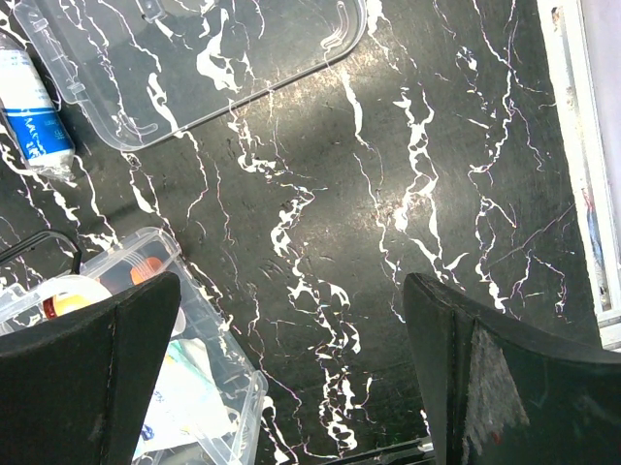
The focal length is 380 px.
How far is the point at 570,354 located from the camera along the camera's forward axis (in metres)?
0.067

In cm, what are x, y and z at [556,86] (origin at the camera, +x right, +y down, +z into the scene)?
(18.8, -11.5, 29.0)

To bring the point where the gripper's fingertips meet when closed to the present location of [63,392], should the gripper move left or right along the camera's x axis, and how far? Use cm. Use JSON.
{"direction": "left", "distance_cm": 4.2}

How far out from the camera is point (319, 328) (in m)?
0.368

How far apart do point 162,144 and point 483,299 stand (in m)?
0.315

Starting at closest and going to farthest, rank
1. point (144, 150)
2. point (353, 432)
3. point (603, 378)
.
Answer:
point (603, 378) → point (144, 150) → point (353, 432)

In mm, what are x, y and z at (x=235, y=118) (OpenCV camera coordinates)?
(-61, -95, 308)

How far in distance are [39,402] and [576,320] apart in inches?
16.31

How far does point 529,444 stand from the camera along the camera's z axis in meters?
0.071

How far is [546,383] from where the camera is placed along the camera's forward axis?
6.3 centimetres

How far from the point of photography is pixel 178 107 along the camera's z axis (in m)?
0.306

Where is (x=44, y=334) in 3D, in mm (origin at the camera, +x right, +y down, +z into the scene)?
(-58, 21, 82)

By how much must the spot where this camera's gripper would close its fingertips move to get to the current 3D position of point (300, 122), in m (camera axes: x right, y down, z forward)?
(-0.001, -0.108, 0.157)

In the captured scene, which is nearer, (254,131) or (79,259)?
(254,131)

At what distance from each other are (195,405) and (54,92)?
292 millimetres

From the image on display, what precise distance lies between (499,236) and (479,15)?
0.175m

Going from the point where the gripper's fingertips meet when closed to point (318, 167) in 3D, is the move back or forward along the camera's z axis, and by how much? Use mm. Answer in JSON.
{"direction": "forward", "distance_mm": 168}

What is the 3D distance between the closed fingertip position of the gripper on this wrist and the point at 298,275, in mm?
202

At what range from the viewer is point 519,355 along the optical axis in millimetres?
71

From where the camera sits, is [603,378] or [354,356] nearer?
[603,378]

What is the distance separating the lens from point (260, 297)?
0.359m

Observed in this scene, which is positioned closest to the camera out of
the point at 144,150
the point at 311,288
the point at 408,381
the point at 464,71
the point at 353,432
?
the point at 464,71

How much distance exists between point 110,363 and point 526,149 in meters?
0.324

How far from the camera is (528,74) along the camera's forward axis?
287mm

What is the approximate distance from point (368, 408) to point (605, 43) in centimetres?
38.3

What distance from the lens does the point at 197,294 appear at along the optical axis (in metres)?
0.360

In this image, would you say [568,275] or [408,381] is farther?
[408,381]
